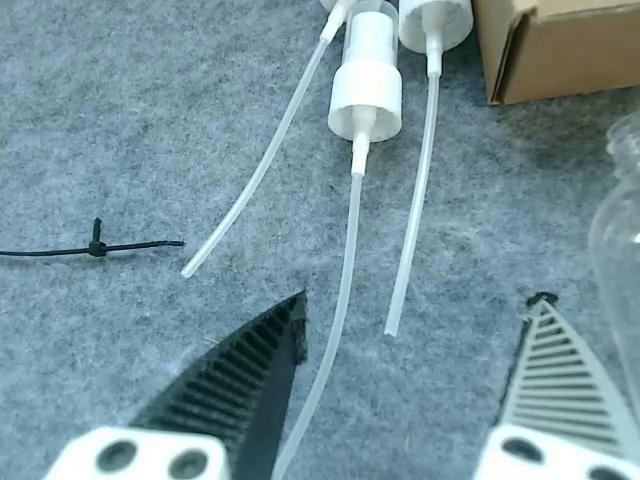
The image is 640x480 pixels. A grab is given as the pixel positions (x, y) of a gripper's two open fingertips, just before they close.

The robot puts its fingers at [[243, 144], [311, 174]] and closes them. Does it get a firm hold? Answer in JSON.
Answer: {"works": true}

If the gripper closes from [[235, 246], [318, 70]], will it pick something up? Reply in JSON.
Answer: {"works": false, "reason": "blocked"}

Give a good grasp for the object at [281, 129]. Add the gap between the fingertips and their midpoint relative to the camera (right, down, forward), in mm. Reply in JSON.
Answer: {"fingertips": [[245, 144], [311, 169]], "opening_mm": 26, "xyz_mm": [-14, -28, 154]}

